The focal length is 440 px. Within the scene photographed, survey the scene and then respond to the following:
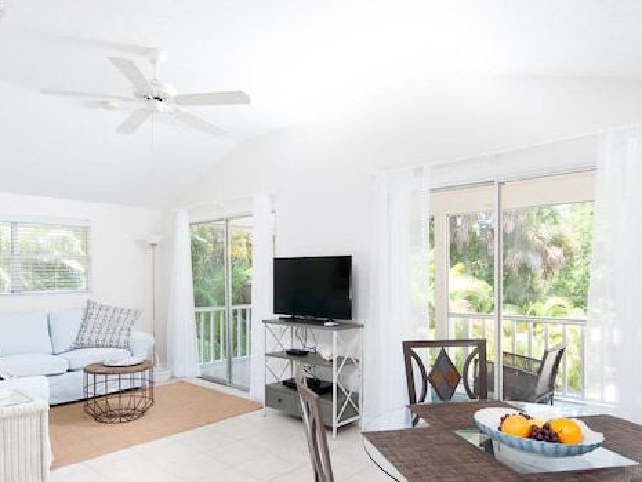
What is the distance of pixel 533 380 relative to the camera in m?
3.29

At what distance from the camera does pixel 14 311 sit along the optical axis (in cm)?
477

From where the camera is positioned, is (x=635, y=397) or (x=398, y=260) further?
(x=398, y=260)

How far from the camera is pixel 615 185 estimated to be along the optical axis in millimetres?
2778

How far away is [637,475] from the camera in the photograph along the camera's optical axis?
145 centimetres

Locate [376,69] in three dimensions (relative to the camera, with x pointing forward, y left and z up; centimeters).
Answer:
(369, -43, 134)

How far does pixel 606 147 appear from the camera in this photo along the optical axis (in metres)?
2.83

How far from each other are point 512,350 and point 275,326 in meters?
2.24

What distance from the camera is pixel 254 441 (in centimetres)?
349

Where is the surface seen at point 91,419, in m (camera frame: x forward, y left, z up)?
(3.91, 2.15, -1.67)

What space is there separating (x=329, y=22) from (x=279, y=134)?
1892 millimetres

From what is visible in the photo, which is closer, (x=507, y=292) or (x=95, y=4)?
(x=95, y=4)

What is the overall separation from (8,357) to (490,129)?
494 cm

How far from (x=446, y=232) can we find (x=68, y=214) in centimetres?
443

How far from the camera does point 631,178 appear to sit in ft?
8.96

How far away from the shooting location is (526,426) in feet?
5.26

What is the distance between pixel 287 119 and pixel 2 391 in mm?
3315

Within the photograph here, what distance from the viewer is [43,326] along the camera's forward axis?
15.6ft

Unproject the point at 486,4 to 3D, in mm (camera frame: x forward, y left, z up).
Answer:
(2313, -791, 1130)

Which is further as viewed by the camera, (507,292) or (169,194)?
(169,194)

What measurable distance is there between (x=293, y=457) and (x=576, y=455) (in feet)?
7.09

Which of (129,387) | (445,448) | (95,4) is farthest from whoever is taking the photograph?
(129,387)

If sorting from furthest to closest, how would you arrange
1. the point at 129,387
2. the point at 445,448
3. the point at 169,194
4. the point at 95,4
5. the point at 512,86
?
the point at 169,194, the point at 129,387, the point at 512,86, the point at 95,4, the point at 445,448
